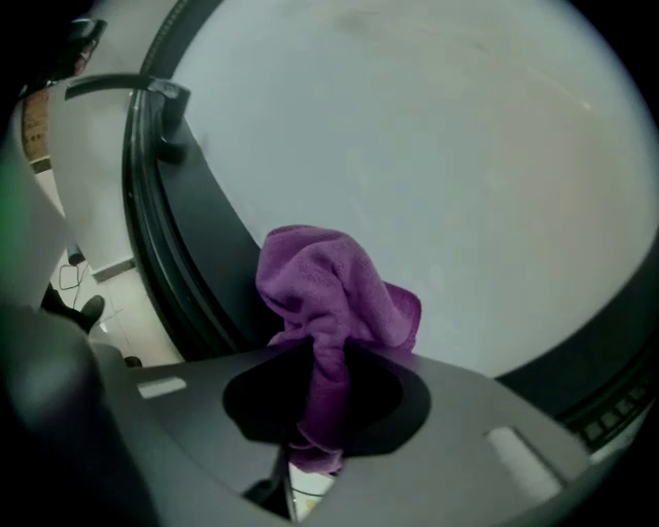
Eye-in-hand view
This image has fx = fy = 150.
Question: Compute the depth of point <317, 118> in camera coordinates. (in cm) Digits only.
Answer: 10.6

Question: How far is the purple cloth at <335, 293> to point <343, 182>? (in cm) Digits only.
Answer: 8.7

